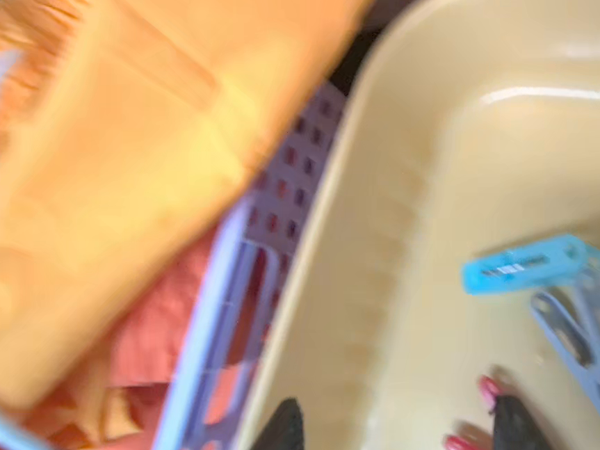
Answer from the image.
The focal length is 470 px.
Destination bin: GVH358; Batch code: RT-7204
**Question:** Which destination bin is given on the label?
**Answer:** The destination bin is GVH358.

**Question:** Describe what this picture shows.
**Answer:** A cream-coloured plastic tub holding a few small items sits beside a lavender plastic basket and some orange fabric, with dark gripper tips at the bottom edge.

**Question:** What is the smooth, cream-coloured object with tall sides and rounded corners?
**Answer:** It is a plastic tub.

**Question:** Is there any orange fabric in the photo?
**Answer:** Yes, there is orange fabric.

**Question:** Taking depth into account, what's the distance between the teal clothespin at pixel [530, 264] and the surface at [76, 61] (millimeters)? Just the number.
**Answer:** 186

